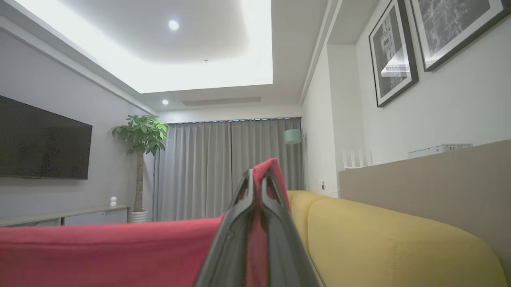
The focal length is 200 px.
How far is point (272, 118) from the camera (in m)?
3.773
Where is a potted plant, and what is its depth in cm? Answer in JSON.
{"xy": [140, 135], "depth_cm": 304.1}
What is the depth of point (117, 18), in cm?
193.6
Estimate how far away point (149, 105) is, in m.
3.767
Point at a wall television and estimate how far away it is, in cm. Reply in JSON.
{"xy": [40, 140], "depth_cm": 188.1}
